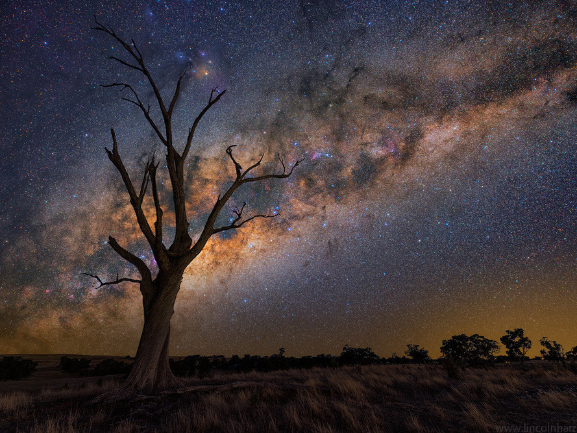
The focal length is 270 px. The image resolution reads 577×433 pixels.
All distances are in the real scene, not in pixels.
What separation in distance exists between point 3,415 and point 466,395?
11.7m

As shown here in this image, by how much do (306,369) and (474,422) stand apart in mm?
17500

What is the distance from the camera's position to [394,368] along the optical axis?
64.2 feet

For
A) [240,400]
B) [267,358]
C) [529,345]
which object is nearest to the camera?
[240,400]

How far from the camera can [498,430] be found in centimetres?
483

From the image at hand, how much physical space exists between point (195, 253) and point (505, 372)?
1711 cm

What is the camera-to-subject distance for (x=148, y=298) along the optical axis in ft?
29.8

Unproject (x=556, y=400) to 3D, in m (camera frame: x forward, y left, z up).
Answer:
(6.54, -6.64, -4.57)

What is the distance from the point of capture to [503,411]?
625cm

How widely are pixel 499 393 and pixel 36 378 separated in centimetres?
2619

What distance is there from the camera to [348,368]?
19111mm

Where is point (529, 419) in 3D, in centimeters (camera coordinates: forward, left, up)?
(557, -507, -426)

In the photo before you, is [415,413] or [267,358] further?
[267,358]

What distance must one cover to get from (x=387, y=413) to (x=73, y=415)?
278 inches

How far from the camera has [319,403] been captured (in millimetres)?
6759

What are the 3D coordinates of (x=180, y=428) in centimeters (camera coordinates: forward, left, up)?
(535, 210, -411)

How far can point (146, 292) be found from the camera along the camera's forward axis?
9179 mm

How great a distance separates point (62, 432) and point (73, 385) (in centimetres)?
1120

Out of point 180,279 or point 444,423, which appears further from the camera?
point 180,279

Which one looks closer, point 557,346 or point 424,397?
point 424,397

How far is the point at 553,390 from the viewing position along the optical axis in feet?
27.2

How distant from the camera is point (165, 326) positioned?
349 inches

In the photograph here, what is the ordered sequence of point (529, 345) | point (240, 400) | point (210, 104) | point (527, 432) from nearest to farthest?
point (527, 432), point (240, 400), point (210, 104), point (529, 345)
